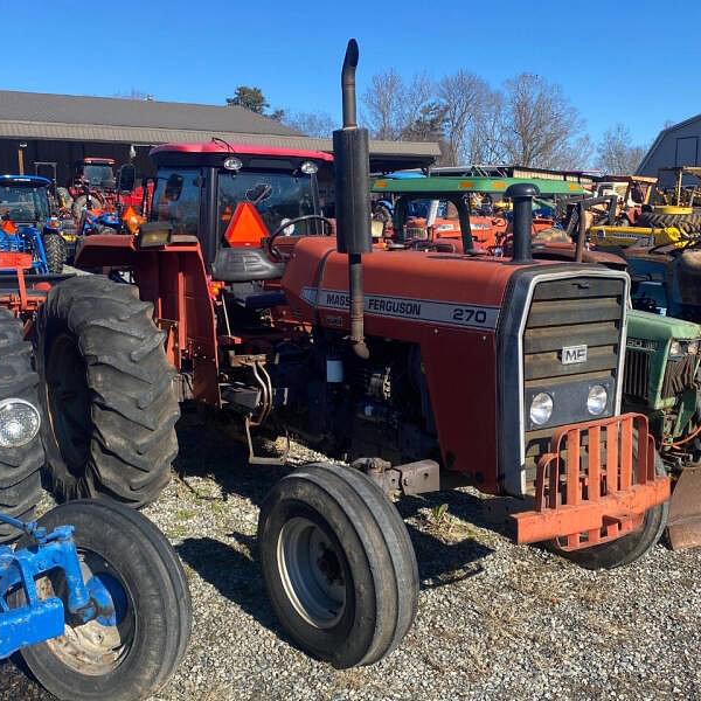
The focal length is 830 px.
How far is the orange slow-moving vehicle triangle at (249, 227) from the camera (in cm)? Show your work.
Endpoints: (245, 201), (245, 247)
True size ≈ 28.4 cm
Size in pixels = 247 − 201 = 46 px
Depth = focal length × true size / size in pixels = 830 × 28.4 / 46 = 512.4 cm
